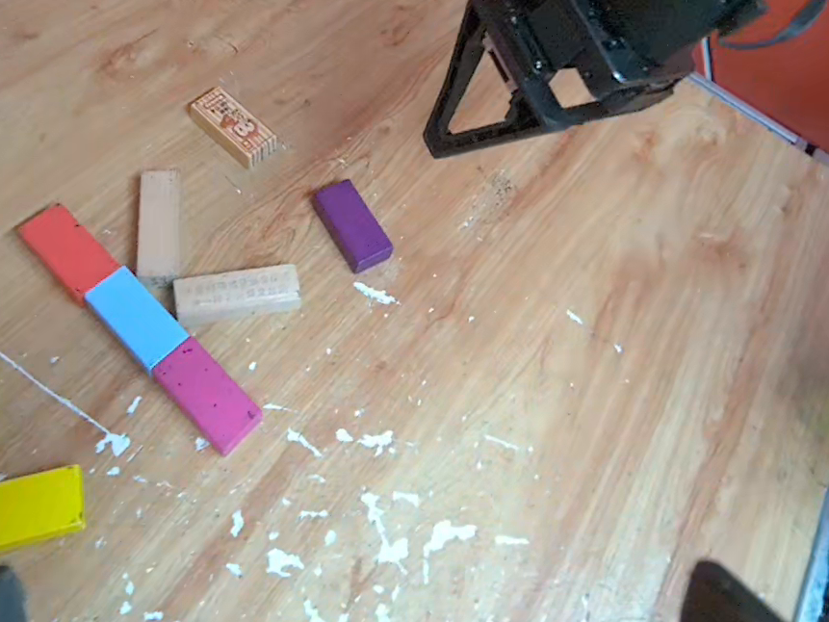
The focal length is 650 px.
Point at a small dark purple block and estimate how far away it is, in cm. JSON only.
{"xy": [345, 214], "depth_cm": 44.1}
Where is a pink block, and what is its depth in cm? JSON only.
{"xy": [191, 375], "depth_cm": 36.3}
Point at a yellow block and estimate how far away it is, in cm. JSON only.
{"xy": [5, 515], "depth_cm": 31.2}
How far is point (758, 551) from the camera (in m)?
0.38
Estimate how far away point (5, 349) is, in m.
0.37
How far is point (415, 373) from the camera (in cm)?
40.3
